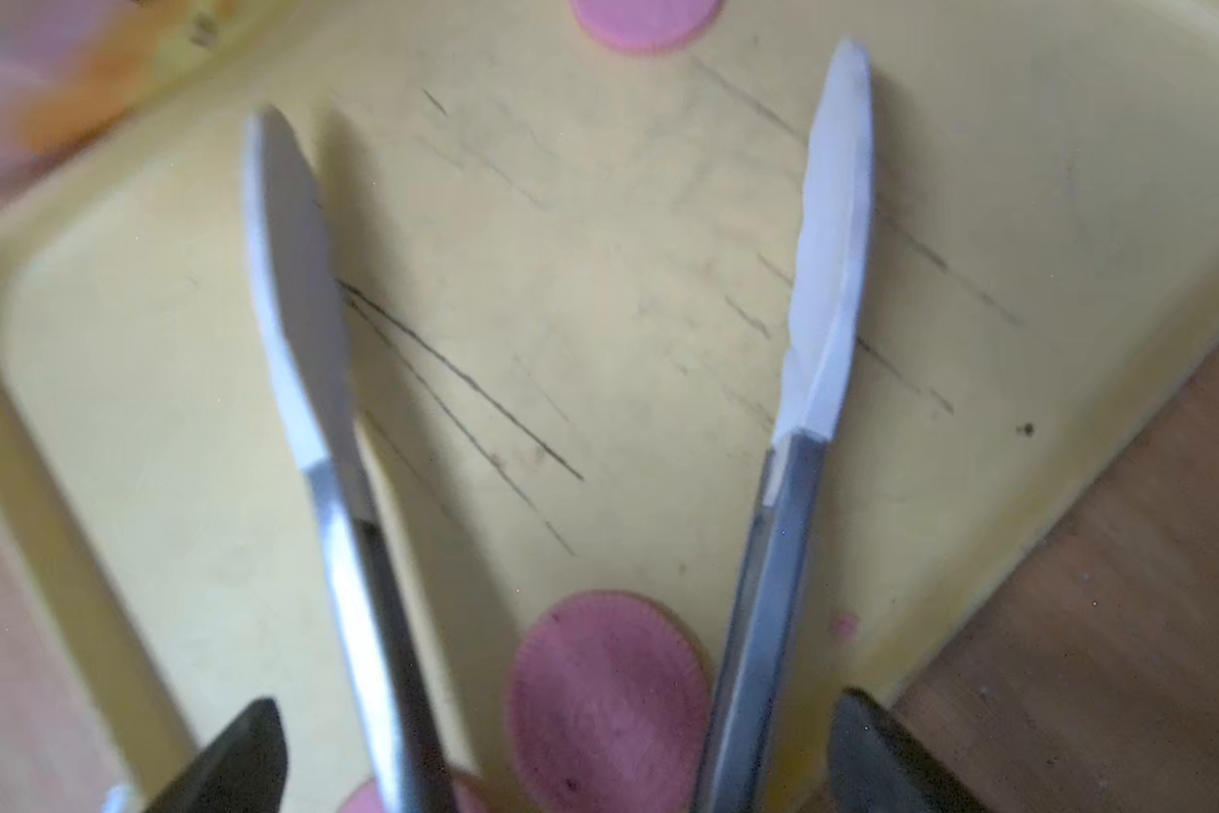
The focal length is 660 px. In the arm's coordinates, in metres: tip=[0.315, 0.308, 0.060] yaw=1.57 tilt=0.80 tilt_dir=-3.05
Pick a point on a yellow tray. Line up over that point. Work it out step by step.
Yellow tray: at (1127, 110)
Where the gripper would land: (565, 690)
Offset right in the picture: about 0.140 m
Offset up in the picture: about 0.125 m
Picture right, in the arm's axes = (cos(yaw), sin(yaw)) = (cos(1.57), sin(1.57)) = (0.001, 1.000)
Picture up, in the arm's axes = (-sin(yaw), cos(yaw)) = (-1.000, 0.001)
Move = offset right * picture right + offset up * picture up = 0.140 * (0.001, 1.000) + 0.125 * (-1.000, 0.001) = (-0.125, 0.140) m
New position = tip + move = (0.315, 0.308) + (-0.125, 0.140) = (0.190, 0.448) m
Distance to move = sqrt((-0.125)^2 + 0.140^2) = 0.188 m
Lined up before moving (within 0.02 m)? 0.188 >= 0.02, so no
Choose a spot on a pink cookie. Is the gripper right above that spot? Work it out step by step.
Pink cookie: at (611, 700)
Where the gripper would land: (565, 690)
Offset right in the picture: about 0.009 m
Offset up in the picture: about -0.002 m
Picture right, in the arm's axes = (cos(yaw), sin(yaw)) = (cos(1.57), sin(1.57)) = (0.001, 1.000)
Picture up, in the arm's axes = (-sin(yaw), cos(yaw)) = (-1.000, 0.001)
Move = offset right * picture right + offset up * picture up = 0.009 * (0.001, 1.000) + (-0.002) * (-1.000, 0.001) = (0.002, 0.009) m
New position = tip + move = (0.315, 0.308) + (0.002, 0.009) = (0.317, 0.317) m
Distance to move = sqrt(0.002^2 + 0.009^2) = 0.009 m
Lined up (within 0.02 m)? 0.009 < 0.02, so yes
